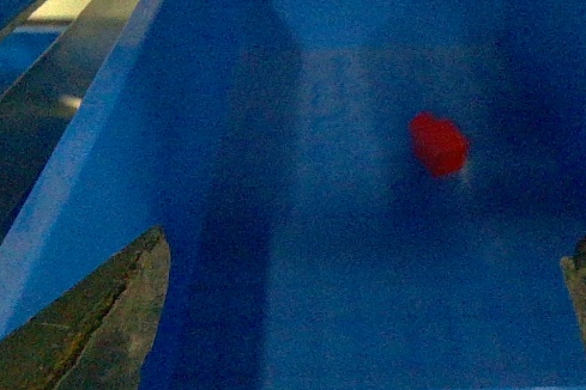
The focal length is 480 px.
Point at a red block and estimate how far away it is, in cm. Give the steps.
Position in the image: (439, 144)
Endpoints: (414, 117), (461, 170)
Size in pixels = √((461 − 414)² + (170 − 117)²) = 71 px
Physical size ≈ 6.4 cm
Depth = focal length × physical size / size in pixels = 480 × 6.4 / 71 = 43.3 cm
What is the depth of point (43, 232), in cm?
19.0
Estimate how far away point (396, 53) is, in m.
0.59
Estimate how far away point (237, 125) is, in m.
0.50
